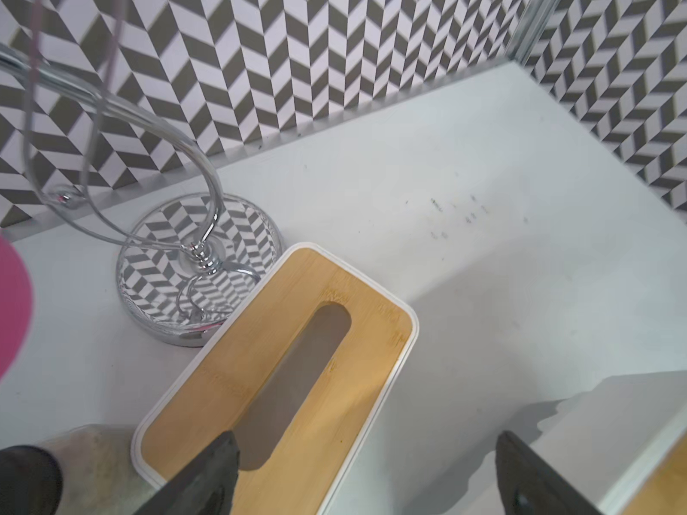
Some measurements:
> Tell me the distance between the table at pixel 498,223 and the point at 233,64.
around 344 millimetres
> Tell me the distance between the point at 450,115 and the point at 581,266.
around 260 millimetres
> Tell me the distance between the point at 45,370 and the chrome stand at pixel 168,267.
around 125 millimetres
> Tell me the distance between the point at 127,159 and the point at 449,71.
around 469 millimetres
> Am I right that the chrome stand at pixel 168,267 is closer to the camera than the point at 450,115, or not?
yes
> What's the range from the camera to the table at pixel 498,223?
around 358 millimetres
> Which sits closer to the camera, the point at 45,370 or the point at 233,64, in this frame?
the point at 45,370
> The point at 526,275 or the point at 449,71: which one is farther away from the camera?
the point at 449,71
